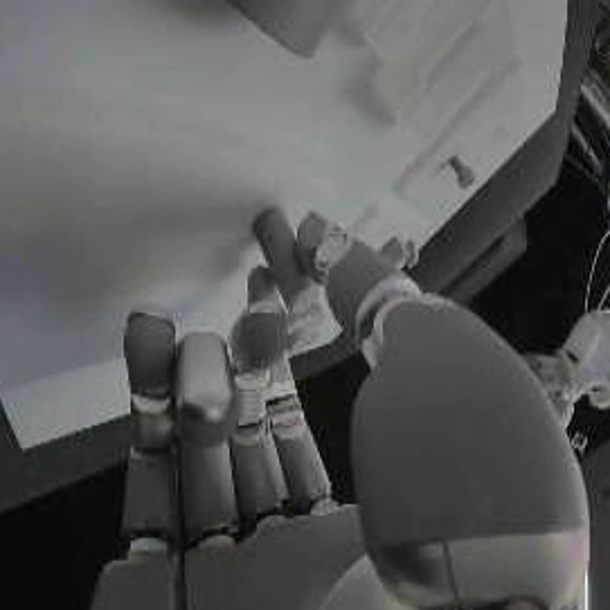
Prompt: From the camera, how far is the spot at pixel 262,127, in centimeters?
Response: about 11.2 centimeters

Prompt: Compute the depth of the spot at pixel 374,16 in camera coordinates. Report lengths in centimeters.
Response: about 8.3 centimeters

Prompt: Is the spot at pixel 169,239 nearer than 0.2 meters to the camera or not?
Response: yep

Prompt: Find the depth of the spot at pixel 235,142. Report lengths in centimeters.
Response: about 11.1 centimeters

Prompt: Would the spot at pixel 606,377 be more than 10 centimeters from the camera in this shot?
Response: yep

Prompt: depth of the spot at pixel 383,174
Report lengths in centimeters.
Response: about 18.3 centimeters

